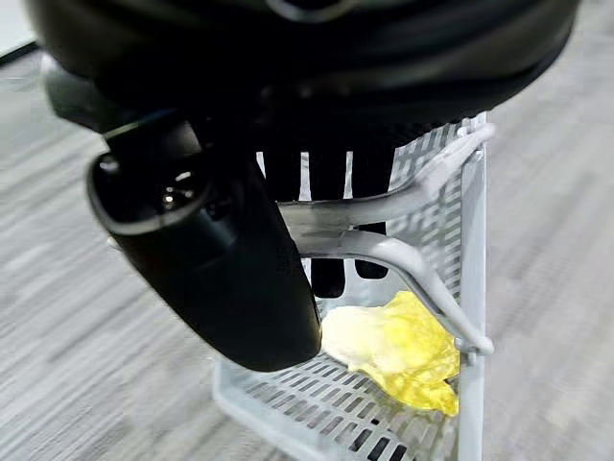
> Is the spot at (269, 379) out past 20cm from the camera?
yes
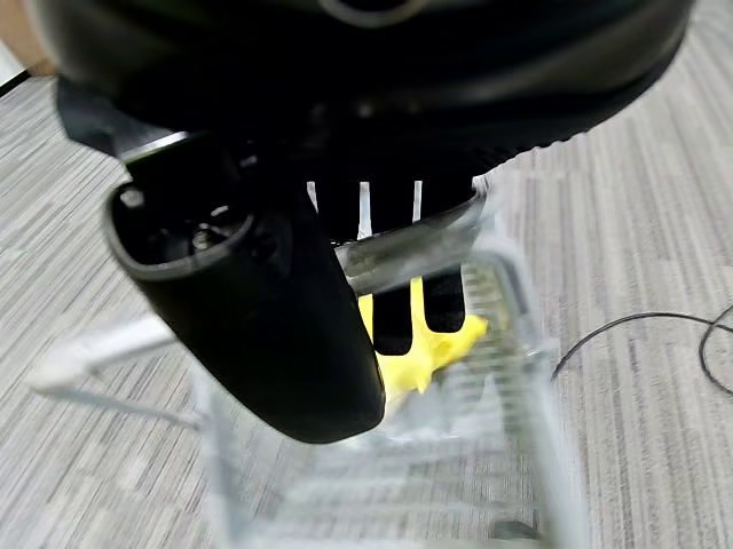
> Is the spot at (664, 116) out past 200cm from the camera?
no
